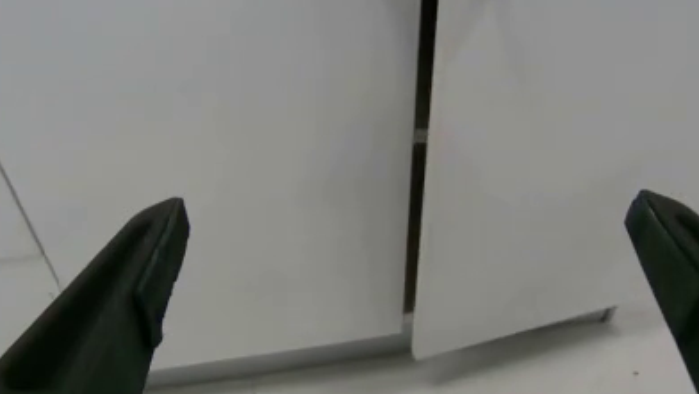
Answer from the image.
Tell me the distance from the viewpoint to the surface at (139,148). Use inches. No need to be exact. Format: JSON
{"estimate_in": 22}
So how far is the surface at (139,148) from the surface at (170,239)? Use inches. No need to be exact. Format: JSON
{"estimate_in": 18}
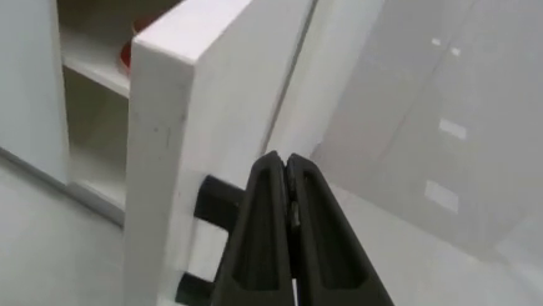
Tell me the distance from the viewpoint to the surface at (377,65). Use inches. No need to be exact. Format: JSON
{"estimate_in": 41}
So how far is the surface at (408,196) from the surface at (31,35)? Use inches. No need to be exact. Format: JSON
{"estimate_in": 40}
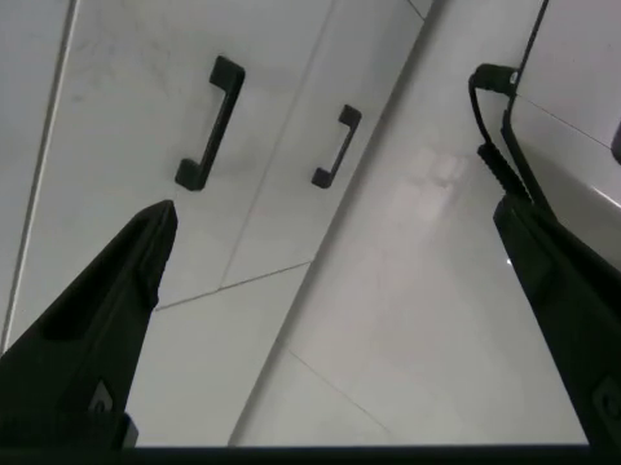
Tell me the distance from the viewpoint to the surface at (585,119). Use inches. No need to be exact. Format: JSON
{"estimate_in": 15}
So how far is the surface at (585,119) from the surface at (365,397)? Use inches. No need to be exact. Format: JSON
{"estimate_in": 21}
